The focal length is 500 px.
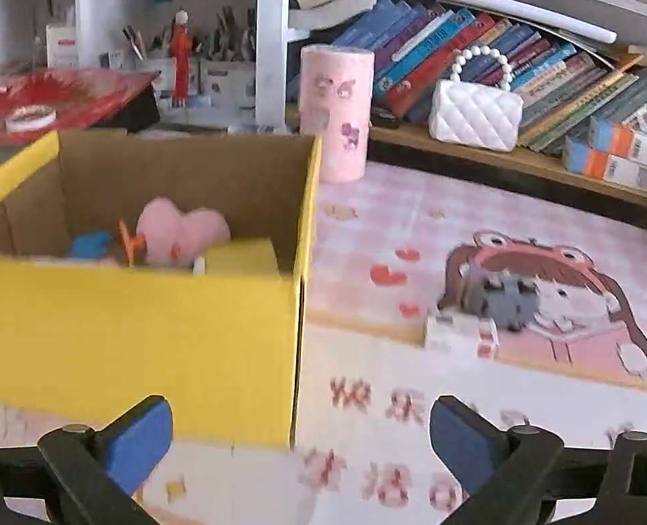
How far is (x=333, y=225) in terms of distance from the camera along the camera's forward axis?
523 millimetres

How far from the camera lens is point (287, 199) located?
41.5cm

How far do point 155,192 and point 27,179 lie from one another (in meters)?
0.113

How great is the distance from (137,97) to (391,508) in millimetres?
717

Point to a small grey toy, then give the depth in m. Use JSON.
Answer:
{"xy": [509, 302], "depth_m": 0.376}

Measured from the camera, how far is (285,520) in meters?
0.237

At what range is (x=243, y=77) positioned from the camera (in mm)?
858

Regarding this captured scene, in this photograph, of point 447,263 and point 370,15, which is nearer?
point 447,263

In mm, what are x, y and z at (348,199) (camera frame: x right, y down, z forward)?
(29, -73, 580)

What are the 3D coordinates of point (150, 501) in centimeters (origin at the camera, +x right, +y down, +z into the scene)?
(-9.2, 12.8, 23.6)

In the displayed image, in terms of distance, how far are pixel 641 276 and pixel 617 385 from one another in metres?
0.216

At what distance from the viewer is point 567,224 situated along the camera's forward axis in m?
0.585

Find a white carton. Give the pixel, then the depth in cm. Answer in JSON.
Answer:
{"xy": [462, 333], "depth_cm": 36.0}

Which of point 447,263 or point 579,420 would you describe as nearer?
point 579,420

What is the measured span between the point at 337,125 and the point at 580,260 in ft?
1.048

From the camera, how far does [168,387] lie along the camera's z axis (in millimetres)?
252

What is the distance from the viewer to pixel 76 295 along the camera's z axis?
22.1 centimetres

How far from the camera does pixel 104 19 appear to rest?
2.776 feet

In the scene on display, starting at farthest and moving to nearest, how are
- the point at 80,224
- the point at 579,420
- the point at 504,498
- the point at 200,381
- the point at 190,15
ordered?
1. the point at 190,15
2. the point at 80,224
3. the point at 579,420
4. the point at 200,381
5. the point at 504,498
